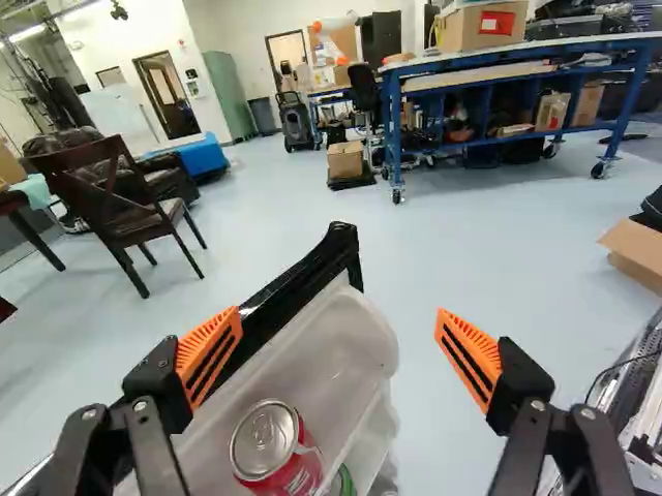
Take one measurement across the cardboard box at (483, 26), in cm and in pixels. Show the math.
Actual size ≈ 57.1 cm
Edges: (436, 31), (525, 22)
Size in pixels = √((525 − 436)² + (31 − 22)²) = 89 px
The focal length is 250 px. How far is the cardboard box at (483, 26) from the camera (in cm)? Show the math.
Distance from the camera = focal length × actual size ÷ size in pixels = 250 × 57.1 ÷ 89 = 160.4 cm
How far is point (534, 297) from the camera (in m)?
1.160
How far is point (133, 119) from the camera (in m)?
5.694
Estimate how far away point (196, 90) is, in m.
5.574
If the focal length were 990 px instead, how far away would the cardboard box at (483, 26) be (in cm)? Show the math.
Distance from the camera = focal length × actual size ÷ size in pixels = 990 × 57.1 ÷ 89 = 635.2 cm
